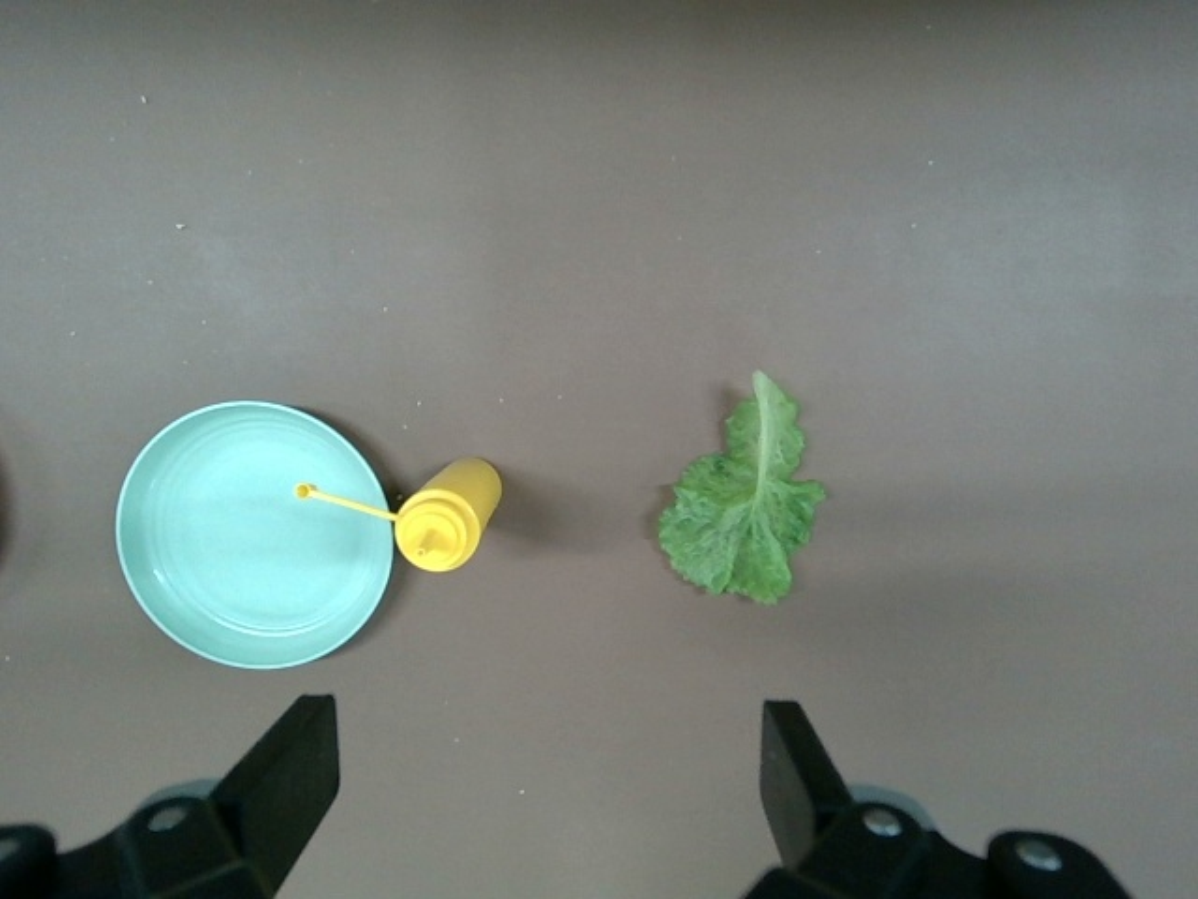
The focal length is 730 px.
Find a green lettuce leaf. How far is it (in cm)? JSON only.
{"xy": [747, 502], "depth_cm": 53.0}
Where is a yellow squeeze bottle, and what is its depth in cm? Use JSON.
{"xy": [446, 515], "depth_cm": 39.6}
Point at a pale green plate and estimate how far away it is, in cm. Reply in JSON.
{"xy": [253, 534], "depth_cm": 53.9}
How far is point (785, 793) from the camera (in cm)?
12.8
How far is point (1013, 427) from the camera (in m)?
0.551
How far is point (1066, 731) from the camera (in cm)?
58.2
